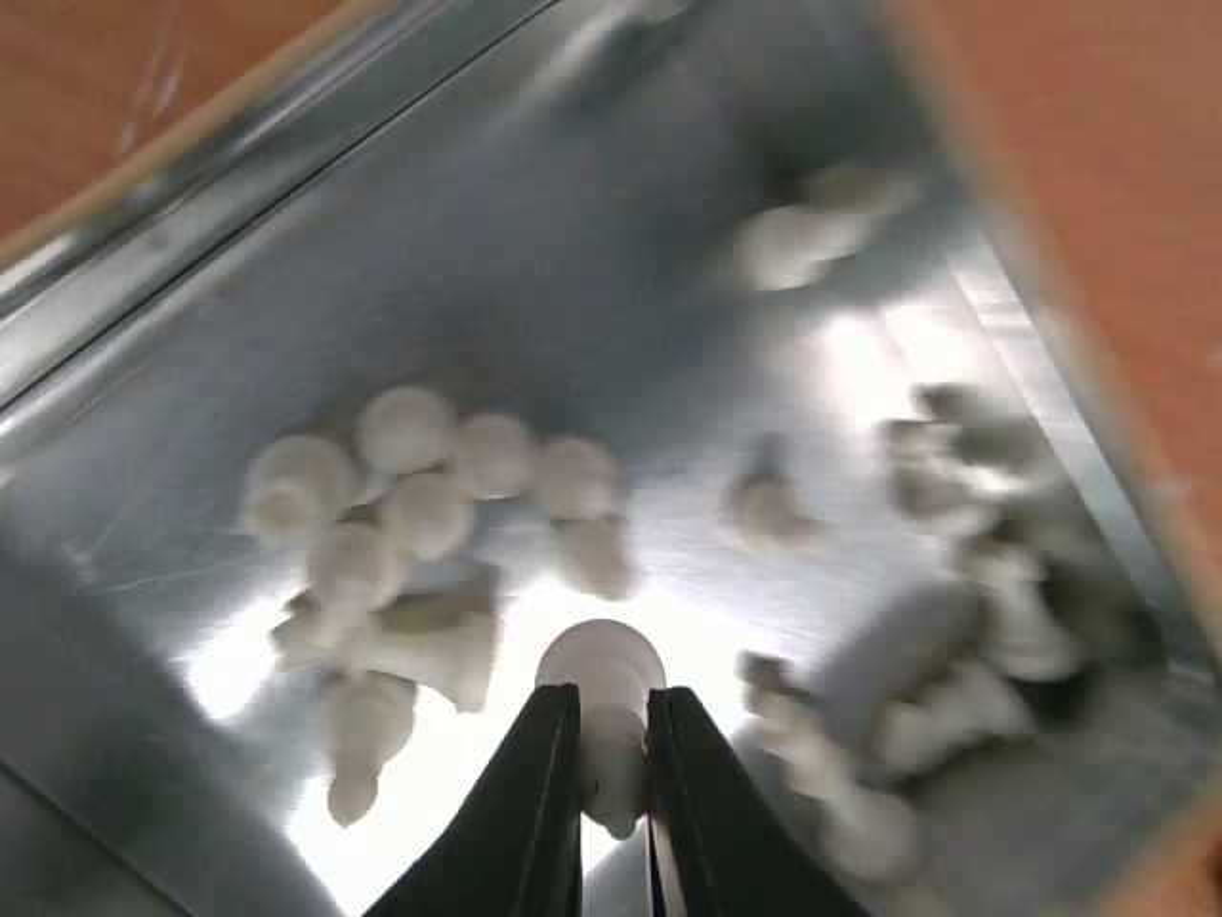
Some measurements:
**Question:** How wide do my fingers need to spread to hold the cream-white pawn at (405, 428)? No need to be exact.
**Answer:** 2 cm

